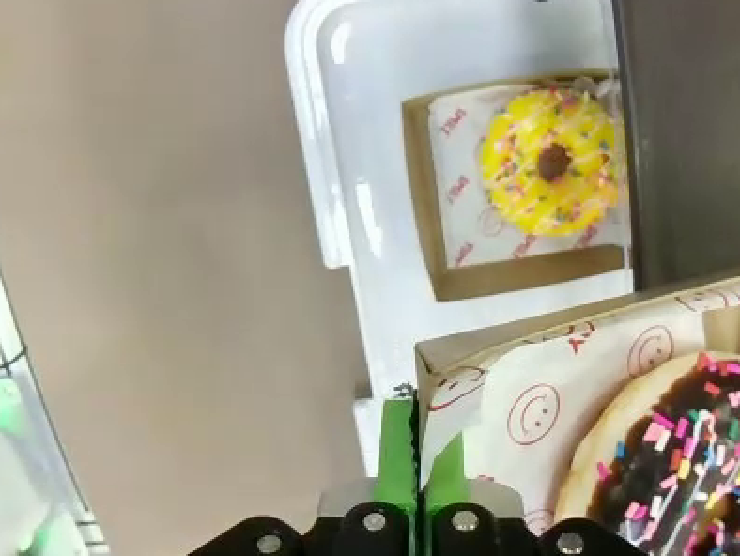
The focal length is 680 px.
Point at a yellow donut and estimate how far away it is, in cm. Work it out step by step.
Pixel: (549, 169)
Edge pixels: (551, 89), (551, 233)
Apparent size = 233 − 89 = 144 px
Real size ≈ 9.0 cm
Distance = focal length × real size / apparent size = 680 × 9.0 / 144 = 42.5 cm
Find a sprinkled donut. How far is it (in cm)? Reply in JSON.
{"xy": [692, 464], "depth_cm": 15.6}
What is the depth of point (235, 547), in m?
0.095
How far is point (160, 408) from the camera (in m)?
0.481
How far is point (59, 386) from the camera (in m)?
0.473
